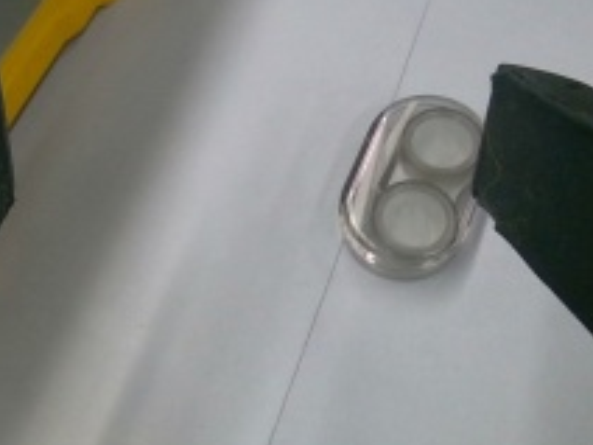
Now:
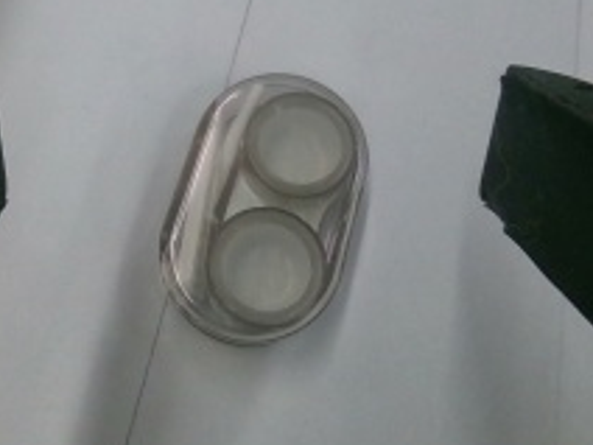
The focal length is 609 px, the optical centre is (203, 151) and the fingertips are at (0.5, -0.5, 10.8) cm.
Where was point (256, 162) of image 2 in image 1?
[410, 152]
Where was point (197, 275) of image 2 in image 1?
[365, 220]
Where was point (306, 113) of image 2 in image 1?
[448, 122]
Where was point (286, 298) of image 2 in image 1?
[427, 239]
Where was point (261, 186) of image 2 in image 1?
[413, 168]
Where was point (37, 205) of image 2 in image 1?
[252, 181]
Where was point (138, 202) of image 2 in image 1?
[324, 182]
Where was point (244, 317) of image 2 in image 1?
[396, 250]
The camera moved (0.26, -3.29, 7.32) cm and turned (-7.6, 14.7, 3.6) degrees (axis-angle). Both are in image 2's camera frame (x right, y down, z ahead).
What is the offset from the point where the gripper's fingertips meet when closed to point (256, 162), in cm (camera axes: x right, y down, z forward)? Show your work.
Match in image 1: (410, 152)
Lens distortion: small
Without the rotation = (410, 152) rotated by (7.6, -14.7, -3.6) degrees = (245, 65)
Parallax in y = 65 - 162 = -97 px
Pixels from centre = 65 - 151 = -86 px
Depth = (focal length * move down - pixels from centre * move ahead) / parallax = (609 * (-3.29) - (-86) * 7.32) / (-97) = (-2003.61 - (-629.52)) / (-97) = -1374.09 / (-97) = 14.2 cm
Right of the camera = (x - centre x) * depth / focal length = (256 - 203) * 14.2 / 609 = 1.2 cm
Down from the camera = (y - centre y) * depth / focal length = (162 - 151) * 14.2 / 609 = 0.3 cm
From the fingertips = (right, down, depth) - fingertips = (1.2, 0.3, 14.2) - (0.5, -0.5, 10.8) = (0.7, 0.8, 3.4) cm
Between the fingers? no
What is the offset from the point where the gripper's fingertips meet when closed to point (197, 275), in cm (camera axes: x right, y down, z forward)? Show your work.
Match in image 1: (365, 220)
Lens distortion: small
Without the rotation = (365, 220) rotated by (7.6, -14.7, -3.6) degrees = (206, 133)
Parallax in y = 133 - 275 = -142 px
Pixels from centre = 133 - 151 = -18 px
Depth = (focal length * move down - pixels from centre * move ahead) / parallax = (609 * (-3.29) - (-18) * 7.32) / (-142) = (-2003.61 - (-131.76)) / (-142) = -1871.85 / (-142) = 13.2 cm
Right of the camera = (x - centre x) * depth / focal length = (197 - 203) * 13.2 / 609 = -0.1 cm
Down from the camera = (y - centre y) * depth / focal length = (275 - 151) * 13.2 / 609 = 2.7 cm
From the fingertips = (right, down, depth) - fingertips = (-0.1, 2.7, 13.2) - (0.5, -0.5, 10.8) = (-0.6, 3.2, 2.4) cm
Between the fingers? no
